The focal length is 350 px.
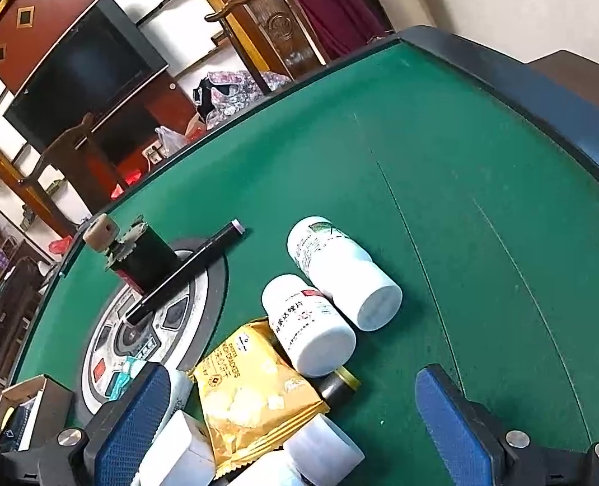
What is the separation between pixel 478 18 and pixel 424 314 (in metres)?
1.649

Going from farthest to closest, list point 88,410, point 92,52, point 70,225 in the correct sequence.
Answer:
point 70,225, point 92,52, point 88,410

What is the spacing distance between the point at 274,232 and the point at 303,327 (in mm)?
137

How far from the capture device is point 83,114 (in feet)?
6.121

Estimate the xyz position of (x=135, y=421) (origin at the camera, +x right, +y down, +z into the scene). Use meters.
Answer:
(-0.046, 0.049, 0.079)

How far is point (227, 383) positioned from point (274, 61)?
204.6cm

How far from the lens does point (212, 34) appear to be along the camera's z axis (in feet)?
5.812

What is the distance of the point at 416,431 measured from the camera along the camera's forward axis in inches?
5.04

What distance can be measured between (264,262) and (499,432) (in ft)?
0.701

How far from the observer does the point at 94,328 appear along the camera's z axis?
35.3 cm

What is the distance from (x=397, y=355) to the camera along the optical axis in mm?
159

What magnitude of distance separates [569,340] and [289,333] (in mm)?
135

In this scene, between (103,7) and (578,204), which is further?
(103,7)

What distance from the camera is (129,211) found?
58.2 centimetres

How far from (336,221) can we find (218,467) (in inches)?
7.14

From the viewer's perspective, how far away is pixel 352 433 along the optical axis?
0.142 m

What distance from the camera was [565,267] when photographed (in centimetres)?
13.7

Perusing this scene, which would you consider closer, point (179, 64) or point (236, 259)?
point (236, 259)

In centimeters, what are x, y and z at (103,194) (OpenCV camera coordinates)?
(-71.6, -19.0, 111.2)

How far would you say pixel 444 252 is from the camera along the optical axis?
18.6 cm

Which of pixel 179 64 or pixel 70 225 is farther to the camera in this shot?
pixel 70 225

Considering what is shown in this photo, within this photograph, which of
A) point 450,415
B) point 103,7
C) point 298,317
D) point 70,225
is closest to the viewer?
point 450,415

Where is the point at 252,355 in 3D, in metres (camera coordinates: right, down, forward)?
(-0.024, 0.058, 0.170)
